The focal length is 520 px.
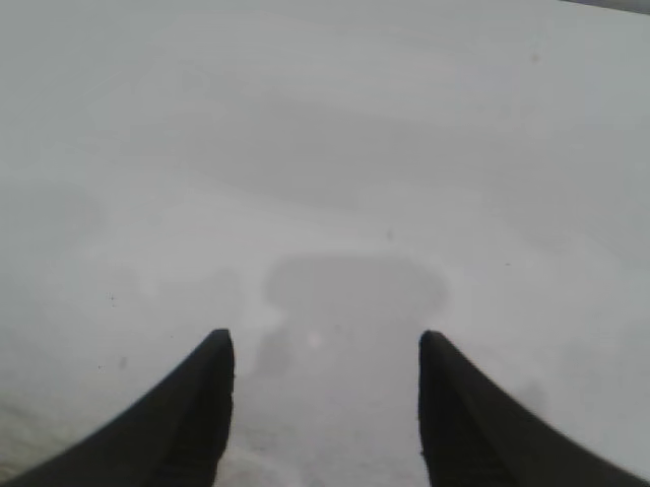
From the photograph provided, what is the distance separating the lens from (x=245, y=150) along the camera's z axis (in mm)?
234

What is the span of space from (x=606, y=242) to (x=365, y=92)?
120 mm

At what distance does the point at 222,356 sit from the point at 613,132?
0.197 m

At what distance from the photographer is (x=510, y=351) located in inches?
8.27

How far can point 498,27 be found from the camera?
0.779 feet

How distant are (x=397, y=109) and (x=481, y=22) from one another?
0.056 m

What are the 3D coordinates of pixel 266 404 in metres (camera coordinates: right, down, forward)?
(-0.025, 0.070, 0.214)

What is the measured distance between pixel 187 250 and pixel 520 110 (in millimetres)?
158

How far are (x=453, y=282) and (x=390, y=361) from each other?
0.042m

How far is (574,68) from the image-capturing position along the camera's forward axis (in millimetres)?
230

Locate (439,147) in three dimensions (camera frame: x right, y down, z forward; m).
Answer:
(0.048, -0.037, 0.227)

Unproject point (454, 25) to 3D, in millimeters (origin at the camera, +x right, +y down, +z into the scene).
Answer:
(57, -94, 239)

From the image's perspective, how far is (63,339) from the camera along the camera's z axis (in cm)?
22.7

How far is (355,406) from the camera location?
0.691 feet

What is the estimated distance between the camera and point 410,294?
21.7 cm

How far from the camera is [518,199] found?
0.724 ft

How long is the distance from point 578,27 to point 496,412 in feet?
0.686

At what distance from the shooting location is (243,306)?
222 millimetres
